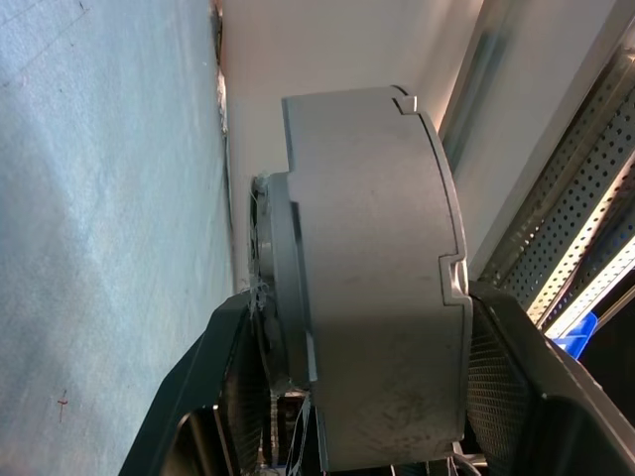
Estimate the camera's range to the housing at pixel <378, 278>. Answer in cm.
roughly 7.0 cm
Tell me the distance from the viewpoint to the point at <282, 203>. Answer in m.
roughly 0.076 m
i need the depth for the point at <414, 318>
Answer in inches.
roughly 2.8 in
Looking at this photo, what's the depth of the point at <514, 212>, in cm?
roughly 82.1 cm
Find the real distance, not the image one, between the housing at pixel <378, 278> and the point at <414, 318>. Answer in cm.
roughly 1.0 cm
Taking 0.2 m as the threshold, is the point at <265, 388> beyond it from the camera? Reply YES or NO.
NO
